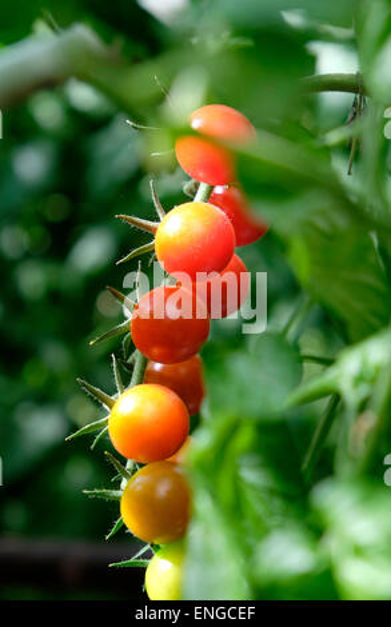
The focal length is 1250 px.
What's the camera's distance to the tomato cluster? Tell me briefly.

Close to 43.8 cm.

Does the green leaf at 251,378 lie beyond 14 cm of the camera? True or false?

true

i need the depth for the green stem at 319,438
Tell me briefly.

Maybe 37.1 cm.

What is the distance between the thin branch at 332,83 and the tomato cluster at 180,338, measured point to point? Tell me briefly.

Estimated: 10.4 cm.

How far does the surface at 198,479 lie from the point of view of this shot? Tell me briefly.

About 31.6 cm from the camera.

